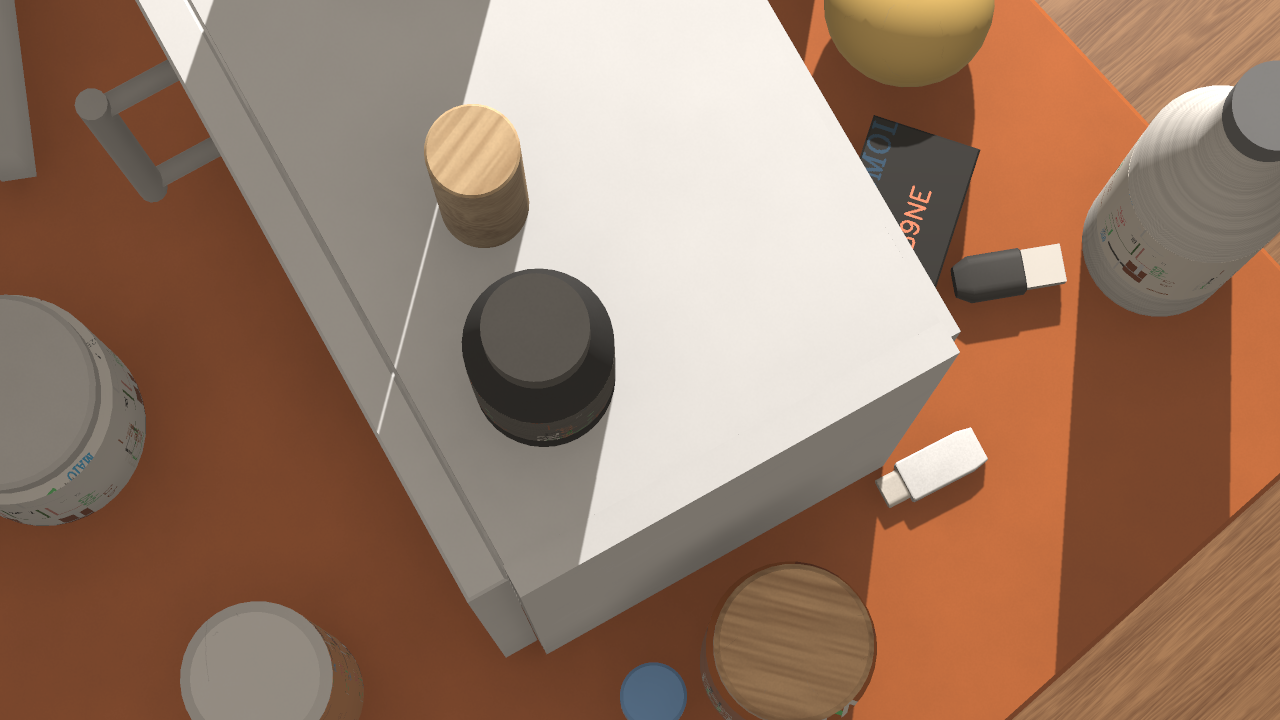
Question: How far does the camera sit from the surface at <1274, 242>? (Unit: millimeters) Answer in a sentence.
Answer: The surface at <1274, 242> has a depth from the camera of 1904 millimetres.

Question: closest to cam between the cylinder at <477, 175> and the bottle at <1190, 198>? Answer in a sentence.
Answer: In the comparison between the cylinder at <477, 175> and the bottle at <1190, 198>, the closer to the camera is the cylinder.

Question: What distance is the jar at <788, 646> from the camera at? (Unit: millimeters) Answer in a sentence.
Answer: The jar at <788, 646> is at a depth of 1073 millimetres.

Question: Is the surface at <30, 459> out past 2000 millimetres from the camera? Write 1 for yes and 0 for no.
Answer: 0

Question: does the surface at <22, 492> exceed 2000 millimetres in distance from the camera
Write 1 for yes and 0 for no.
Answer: 0

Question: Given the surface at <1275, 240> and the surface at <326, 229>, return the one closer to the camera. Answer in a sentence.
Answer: Between the surface at <326, 229> and the surface at <1275, 240>, the nearer to the camera turns out to be the surface at <326, 229>.

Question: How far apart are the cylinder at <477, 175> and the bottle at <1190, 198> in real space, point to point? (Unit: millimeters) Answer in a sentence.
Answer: The bottle at <1190, 198> lies at a distance from the cylinder at <477, 175> of about 312 millimetres.

